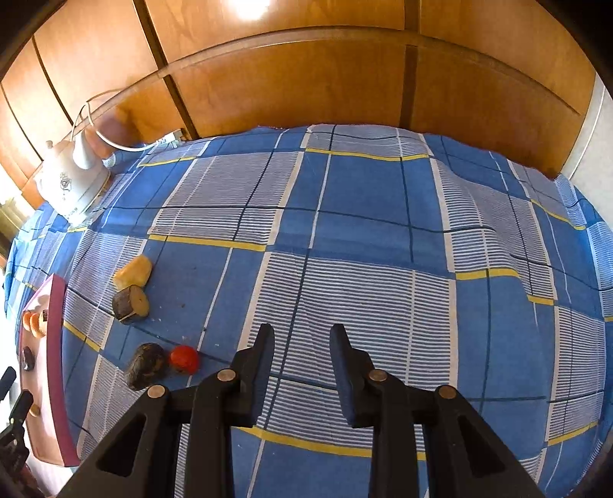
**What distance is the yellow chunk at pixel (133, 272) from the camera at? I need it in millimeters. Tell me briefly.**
About 202 millimeters from the camera.

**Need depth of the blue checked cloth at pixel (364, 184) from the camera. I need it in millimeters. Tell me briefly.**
245 millimeters or so.

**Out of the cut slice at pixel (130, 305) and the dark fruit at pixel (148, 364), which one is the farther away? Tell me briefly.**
The cut slice is deeper.

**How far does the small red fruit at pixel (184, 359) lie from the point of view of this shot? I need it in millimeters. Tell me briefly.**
The camera is 158 millimeters from the small red fruit at pixel (184, 359).

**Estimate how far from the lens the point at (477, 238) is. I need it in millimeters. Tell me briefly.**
It's about 177 millimeters away.

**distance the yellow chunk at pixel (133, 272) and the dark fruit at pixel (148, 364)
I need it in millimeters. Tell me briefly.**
Roughly 107 millimeters in a straight line.

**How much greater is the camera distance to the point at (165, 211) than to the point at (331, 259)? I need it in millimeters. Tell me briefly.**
The point at (165, 211) is farther by 65 millimeters.

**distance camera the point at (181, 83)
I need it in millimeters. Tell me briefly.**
It's about 274 millimeters away.

